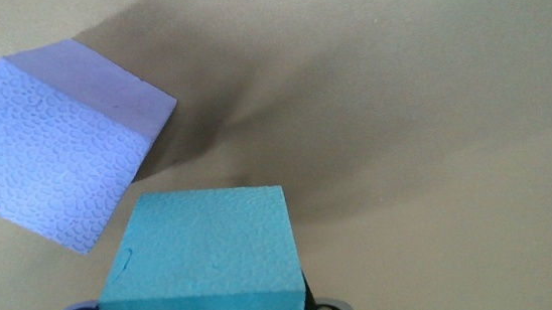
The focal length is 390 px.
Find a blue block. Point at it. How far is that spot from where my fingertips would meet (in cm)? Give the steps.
Where the fingertips would meet: at (213, 275), depth ≈ 16.4 cm
Blue block: at (203, 293), depth ≈ 10.8 cm
Ahead = object depth - fingertip depth = 10.8 - 16.4 = -5.6 cm
Right of the fingertips ≈ 0.1 cm
Down from the fingertips ≈ -1.5 cm
Distance = sqrt(ahead^2 + right^2 + down^2) = sqrt((-5.6)^2 + 0.1^2 + (-1.5)^2) = 5.8 cm
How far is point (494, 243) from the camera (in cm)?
21.9
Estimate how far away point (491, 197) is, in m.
0.208
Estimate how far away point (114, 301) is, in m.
0.109
